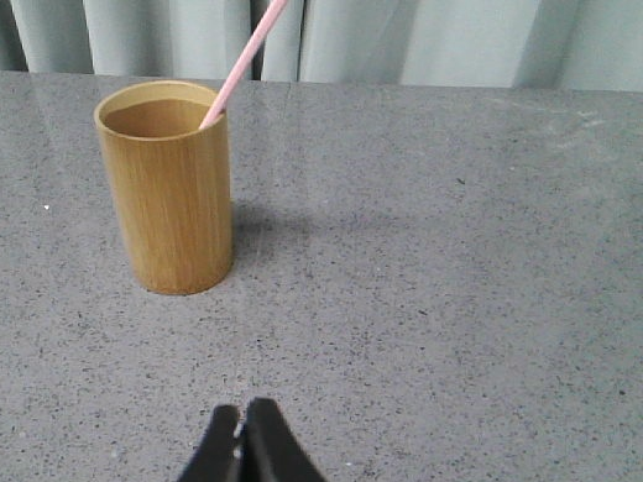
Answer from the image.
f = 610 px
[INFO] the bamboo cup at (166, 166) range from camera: 36.3 cm
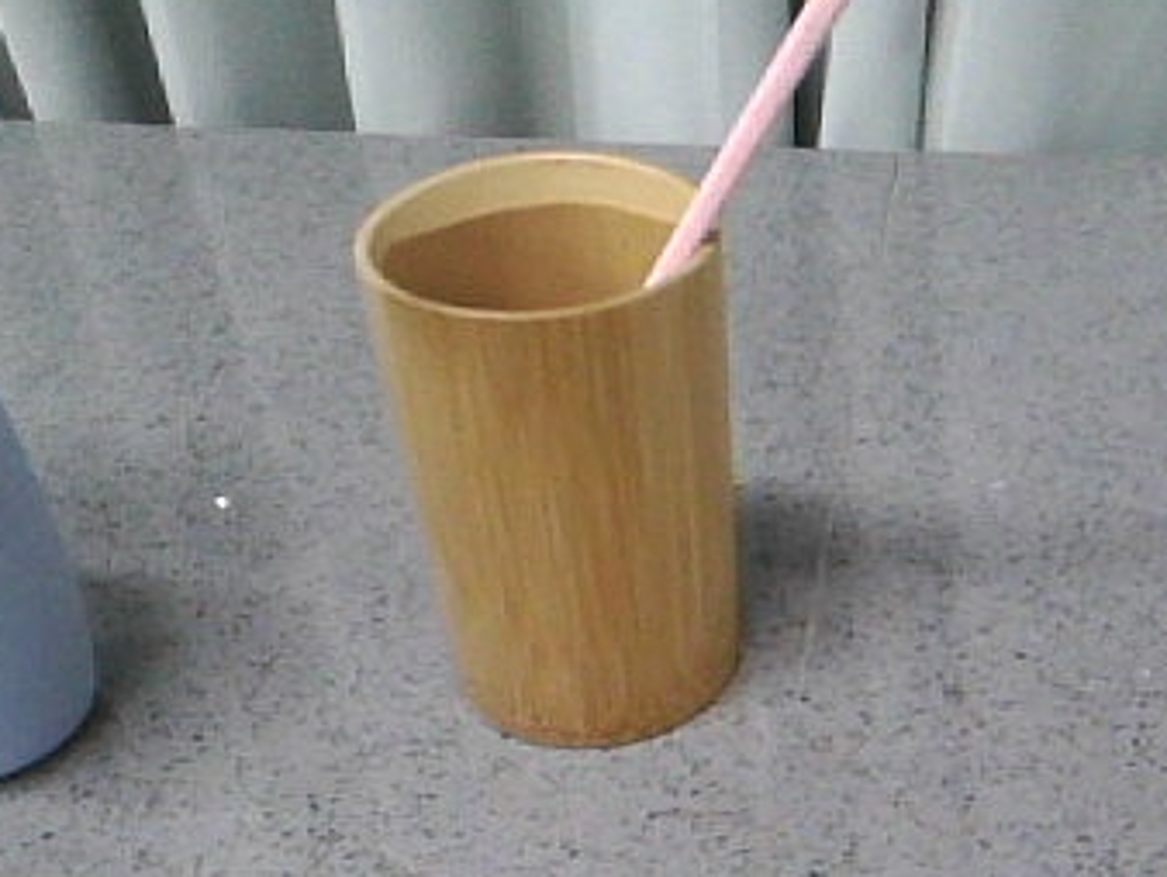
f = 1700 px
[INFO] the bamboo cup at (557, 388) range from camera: 36.3 cm
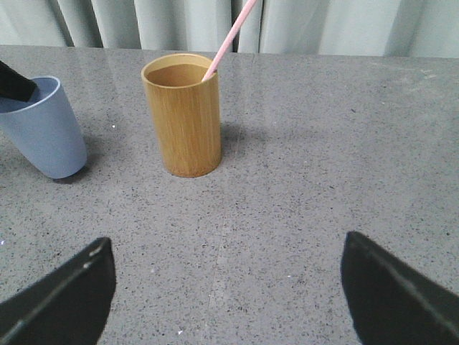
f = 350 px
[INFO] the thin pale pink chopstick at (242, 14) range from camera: 33.3 cm
